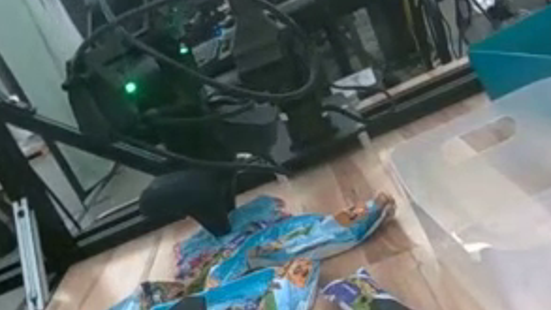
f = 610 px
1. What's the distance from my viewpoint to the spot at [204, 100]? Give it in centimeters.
Estimated at 55.7 cm.
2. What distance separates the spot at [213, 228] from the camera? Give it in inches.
23.9 in, roughly.
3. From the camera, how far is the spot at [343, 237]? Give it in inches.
Approximately 20.2 in.
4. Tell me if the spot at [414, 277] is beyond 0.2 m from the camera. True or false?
true
